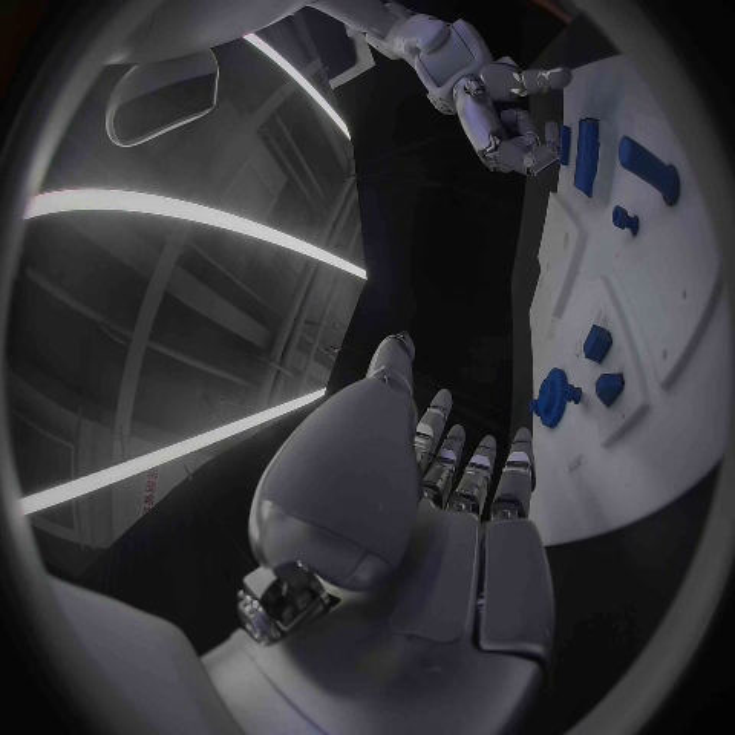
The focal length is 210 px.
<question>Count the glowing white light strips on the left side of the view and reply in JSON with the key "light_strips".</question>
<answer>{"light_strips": 3}</answer>
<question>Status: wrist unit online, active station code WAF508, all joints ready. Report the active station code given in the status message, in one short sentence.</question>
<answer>The active station code is WAF508.</answer>
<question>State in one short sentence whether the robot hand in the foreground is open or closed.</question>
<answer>The hand is open.</answer>
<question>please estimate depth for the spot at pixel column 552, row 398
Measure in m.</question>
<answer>0.189 meters</answer>
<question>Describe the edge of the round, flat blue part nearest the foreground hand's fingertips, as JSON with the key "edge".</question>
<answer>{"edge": "toothed"}</answer>
